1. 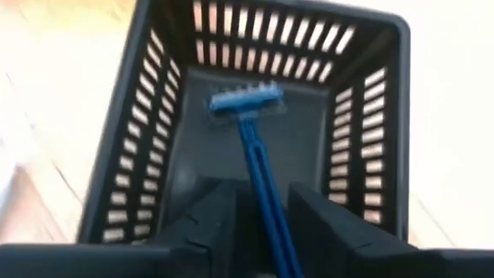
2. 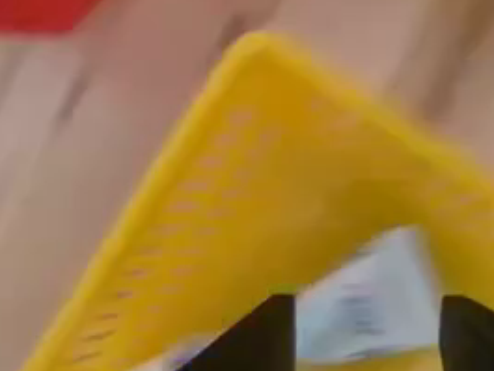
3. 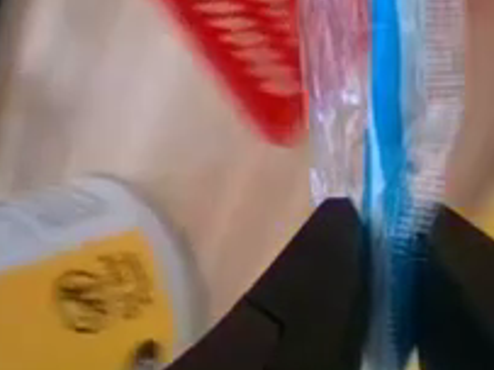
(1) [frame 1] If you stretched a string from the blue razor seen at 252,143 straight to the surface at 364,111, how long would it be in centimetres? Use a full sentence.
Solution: The 3D distance between the blue razor seen at 252,143 and the surface at 364,111 comes to 5.7 cm.
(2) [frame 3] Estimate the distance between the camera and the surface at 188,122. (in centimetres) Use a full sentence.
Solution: The depth at the surface at 188,122 is 32.7 cm.
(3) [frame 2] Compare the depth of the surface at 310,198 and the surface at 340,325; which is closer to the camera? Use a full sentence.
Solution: Of the two, the surface at 310,198 and the surface at 340,325, the one nearest the camera is the surface at 340,325.
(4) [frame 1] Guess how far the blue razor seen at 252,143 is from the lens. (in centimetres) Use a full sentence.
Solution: The blue razor seen at 252,143 is at a depth of 14.4 cm.
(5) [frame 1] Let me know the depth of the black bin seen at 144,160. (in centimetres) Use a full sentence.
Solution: The z-distance from the camera to the black bin seen at 144,160 is 11.9 cm.
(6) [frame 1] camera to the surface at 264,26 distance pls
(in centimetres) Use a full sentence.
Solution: From the lens, the surface at 264,26 is about 12.6 cm away.
